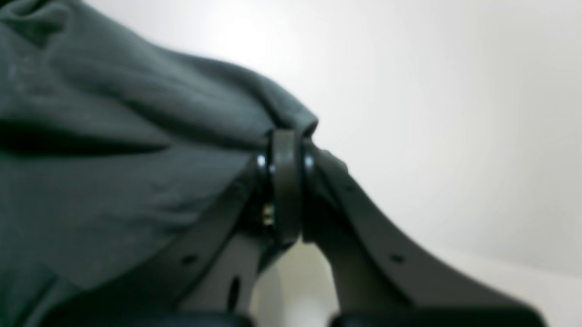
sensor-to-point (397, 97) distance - 22 centimetres
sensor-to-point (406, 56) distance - 22 centimetres
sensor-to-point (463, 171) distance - 22 centimetres
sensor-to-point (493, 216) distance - 22 centimetres
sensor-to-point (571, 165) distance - 23 centimetres
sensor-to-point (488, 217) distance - 22 centimetres
